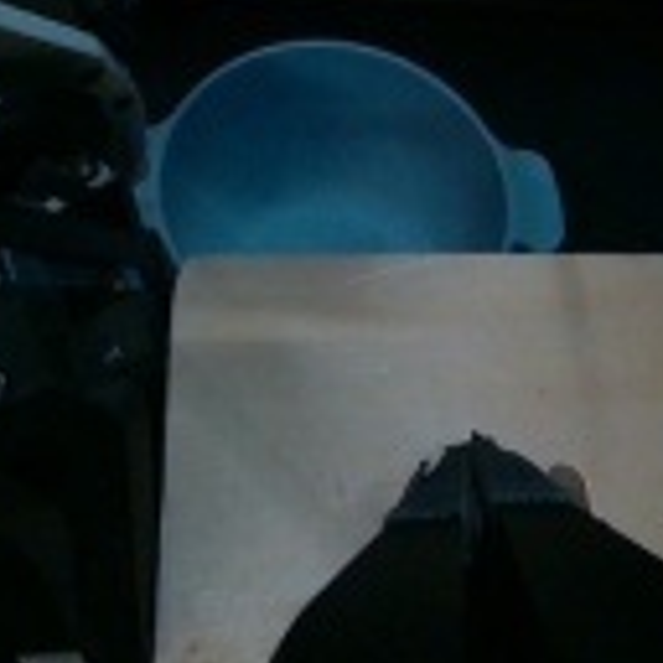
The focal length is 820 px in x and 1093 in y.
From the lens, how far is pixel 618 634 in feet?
0.263

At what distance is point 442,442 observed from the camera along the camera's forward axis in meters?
0.153

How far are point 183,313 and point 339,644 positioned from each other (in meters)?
0.090

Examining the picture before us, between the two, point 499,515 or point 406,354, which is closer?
point 499,515

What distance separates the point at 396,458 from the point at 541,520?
1.87 inches

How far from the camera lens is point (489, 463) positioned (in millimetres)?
125

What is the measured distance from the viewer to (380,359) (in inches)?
6.37

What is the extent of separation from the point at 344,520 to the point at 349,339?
0.032 meters

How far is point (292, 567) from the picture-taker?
0.138 meters

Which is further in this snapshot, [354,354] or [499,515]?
[354,354]

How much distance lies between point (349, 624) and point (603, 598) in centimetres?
2.8

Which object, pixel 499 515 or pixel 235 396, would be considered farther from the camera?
pixel 235 396

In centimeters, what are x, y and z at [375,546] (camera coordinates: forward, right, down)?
(10.4, 0.6, 2.1)

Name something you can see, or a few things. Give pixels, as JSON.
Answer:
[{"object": "blue bowl", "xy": [339, 152]}]

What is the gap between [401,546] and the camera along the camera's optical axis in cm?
10.3

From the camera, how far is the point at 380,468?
14.9 cm

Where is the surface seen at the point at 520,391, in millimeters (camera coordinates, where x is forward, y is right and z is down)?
(160, 38, 9)

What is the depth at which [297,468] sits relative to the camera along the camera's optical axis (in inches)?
5.83
